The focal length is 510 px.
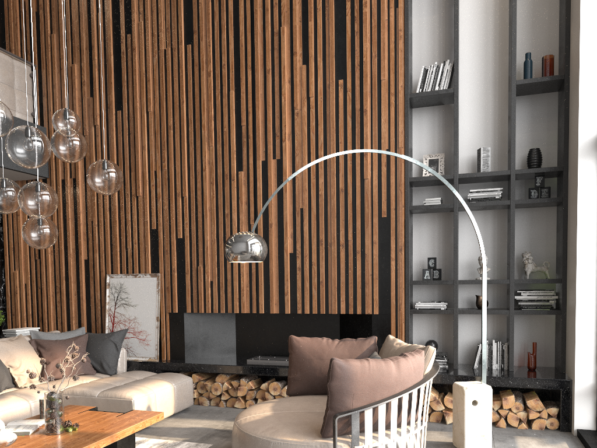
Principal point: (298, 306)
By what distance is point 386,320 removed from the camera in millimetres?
5083

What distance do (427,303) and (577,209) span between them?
5.13 ft

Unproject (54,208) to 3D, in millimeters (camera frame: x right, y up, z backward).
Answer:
(-1589, 642, -3324)

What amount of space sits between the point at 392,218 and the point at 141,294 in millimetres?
2946

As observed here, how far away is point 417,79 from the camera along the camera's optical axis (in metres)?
5.31

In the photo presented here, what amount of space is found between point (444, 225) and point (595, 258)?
150cm

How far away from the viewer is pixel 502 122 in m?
5.08

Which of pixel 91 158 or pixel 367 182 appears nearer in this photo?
pixel 367 182

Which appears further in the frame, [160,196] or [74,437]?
[160,196]

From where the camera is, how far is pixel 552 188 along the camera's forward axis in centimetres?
497

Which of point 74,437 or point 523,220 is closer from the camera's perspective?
point 74,437

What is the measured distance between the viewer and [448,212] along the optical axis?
17.4ft

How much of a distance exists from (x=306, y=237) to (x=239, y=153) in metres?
1.19

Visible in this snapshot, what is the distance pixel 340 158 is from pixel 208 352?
2626mm

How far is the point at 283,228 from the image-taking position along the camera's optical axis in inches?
211

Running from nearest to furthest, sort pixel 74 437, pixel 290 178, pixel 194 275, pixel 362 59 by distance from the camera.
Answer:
1. pixel 74 437
2. pixel 290 178
3. pixel 362 59
4. pixel 194 275

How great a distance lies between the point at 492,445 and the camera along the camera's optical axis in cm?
413

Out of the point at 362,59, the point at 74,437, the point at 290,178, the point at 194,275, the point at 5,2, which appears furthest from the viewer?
the point at 5,2

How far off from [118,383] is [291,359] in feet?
6.08

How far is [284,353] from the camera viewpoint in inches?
232

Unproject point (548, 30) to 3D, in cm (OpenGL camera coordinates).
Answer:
(241, 266, -491)

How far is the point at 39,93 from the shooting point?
246 inches

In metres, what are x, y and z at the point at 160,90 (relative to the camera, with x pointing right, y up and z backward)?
(-1.55, 2.42, -5.71)
